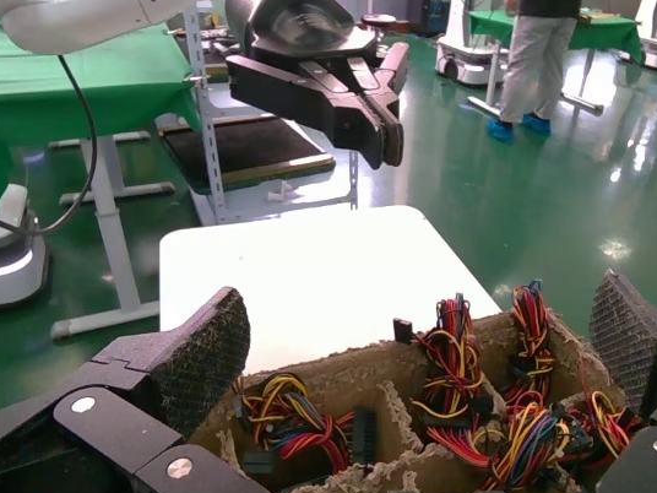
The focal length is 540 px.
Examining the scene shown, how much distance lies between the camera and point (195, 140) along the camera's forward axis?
2.07m

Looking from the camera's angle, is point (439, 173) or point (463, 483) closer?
point (463, 483)

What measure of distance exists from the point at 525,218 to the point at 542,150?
2.995 feet

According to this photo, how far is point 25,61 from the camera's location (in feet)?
4.89

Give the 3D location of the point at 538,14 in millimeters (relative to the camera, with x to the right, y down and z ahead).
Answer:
(1185, -1311, 2909)

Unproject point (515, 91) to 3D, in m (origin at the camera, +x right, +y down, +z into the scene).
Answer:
(1.157, -0.960, 3.209)

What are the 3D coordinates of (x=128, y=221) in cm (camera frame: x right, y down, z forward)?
(-84.7, -10.7, 237.1)

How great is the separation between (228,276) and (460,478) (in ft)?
2.17

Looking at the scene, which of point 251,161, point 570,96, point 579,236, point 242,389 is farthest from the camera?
point 570,96

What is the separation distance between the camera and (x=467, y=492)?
439 mm

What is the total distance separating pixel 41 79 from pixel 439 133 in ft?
8.20

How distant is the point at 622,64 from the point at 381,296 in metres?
5.18

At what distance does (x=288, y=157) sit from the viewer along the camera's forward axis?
6.395 feet

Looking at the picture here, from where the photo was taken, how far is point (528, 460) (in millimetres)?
358

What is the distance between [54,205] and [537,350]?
8.039 ft

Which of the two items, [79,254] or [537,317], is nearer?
[537,317]

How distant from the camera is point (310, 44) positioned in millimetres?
330

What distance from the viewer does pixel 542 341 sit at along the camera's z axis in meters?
0.48

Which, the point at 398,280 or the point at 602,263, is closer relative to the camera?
the point at 398,280

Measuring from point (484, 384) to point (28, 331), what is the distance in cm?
169.0

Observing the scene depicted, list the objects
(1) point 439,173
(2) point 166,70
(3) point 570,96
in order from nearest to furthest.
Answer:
1. (2) point 166,70
2. (1) point 439,173
3. (3) point 570,96

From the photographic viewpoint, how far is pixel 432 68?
184.89 inches

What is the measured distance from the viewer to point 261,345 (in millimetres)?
839
